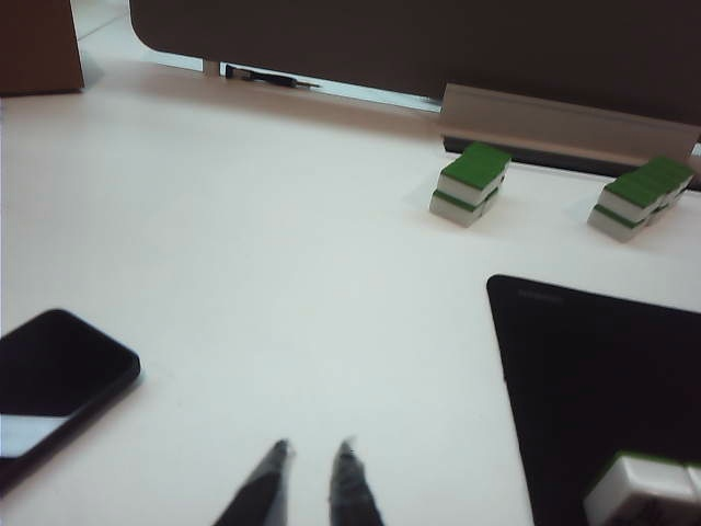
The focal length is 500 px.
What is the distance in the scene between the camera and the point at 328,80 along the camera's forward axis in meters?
0.704

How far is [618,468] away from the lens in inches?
9.35

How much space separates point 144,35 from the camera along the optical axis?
26.64 inches

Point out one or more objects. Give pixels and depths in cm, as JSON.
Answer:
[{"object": "black phone", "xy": [55, 384], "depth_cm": 25.9}]

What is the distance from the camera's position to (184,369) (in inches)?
11.62

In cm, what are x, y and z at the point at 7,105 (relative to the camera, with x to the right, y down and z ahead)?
(-37.9, -17.0, 53.4)

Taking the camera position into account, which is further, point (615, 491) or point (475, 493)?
point (475, 493)

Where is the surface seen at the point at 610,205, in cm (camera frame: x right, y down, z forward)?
(25.5, -6.0, 50.9)

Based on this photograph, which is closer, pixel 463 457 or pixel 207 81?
pixel 463 457

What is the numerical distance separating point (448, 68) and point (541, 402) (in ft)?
1.691

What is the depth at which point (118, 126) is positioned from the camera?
536 millimetres

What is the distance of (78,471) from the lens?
0.238 meters

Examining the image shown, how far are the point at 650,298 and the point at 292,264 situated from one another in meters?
0.311

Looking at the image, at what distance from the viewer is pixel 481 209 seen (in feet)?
1.618

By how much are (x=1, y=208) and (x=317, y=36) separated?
1.448 ft

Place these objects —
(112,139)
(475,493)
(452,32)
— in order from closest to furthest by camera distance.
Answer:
(475,493) < (112,139) < (452,32)

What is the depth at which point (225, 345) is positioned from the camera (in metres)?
0.315

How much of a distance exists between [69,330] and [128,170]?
8.85 inches
